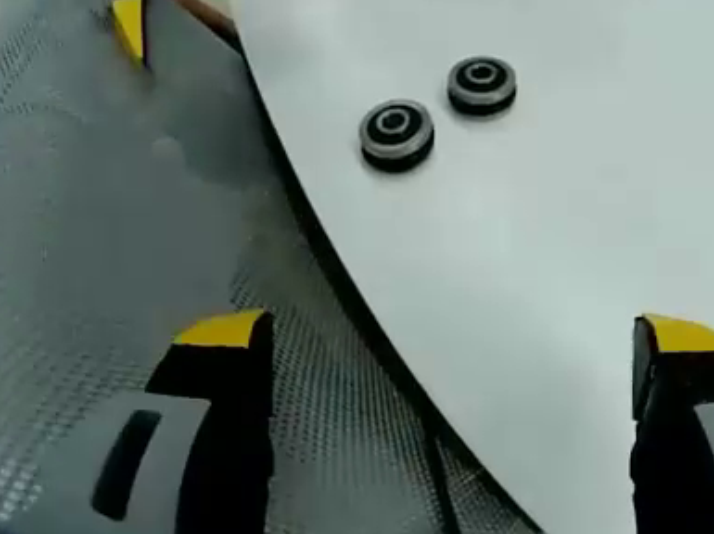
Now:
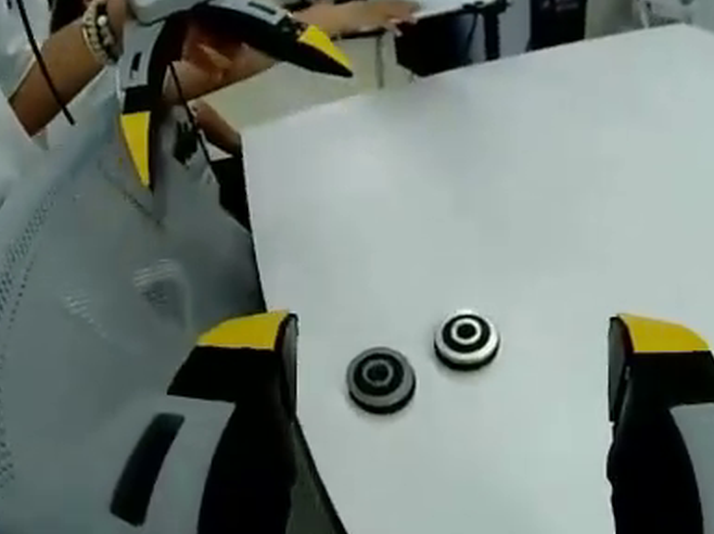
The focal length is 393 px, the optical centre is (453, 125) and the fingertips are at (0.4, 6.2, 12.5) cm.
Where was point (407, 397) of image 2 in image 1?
[425, 145]
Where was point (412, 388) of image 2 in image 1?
[430, 135]
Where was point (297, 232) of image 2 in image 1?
[293, 37]
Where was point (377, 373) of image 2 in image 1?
[392, 121]
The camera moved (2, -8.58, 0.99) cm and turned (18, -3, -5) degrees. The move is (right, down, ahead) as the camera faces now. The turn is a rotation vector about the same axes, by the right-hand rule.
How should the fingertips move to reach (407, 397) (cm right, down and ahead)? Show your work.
In image 1: (425, 145)
Lens distortion: too large to triangulate
Estimated depth ~ 19.3 cm
Right of the camera ~ -2.8 cm
Down from the camera ~ 16.3 cm
From the fingertips = (right, down, depth) - fingertips = (-2.8, 16.3, 19.3) - (0.4, 6.2, 12.5) = (-3.2, 10.1, 6.8) cm
Would closing now pinch that exact spot? no
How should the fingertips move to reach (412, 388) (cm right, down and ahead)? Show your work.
In image 1: (430, 135)
Lens distortion: too large to triangulate
Estimated depth ~ 19.9 cm
Right of the camera ~ -2.5 cm
Down from the camera ~ 16.0 cm
From the fingertips = (right, down, depth) - fingertips = (-2.5, 16.0, 19.9) - (0.4, 6.2, 12.5) = (-2.9, 9.8, 7.4) cm
Would closing now pinch that exact spot? no
